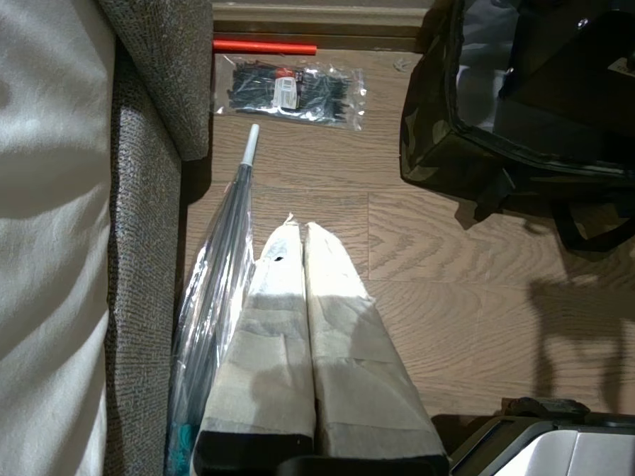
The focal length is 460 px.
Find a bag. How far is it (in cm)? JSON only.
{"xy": [491, 149], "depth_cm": 51.9}
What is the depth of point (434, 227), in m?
0.67
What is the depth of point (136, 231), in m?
0.36
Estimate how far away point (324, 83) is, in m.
0.71
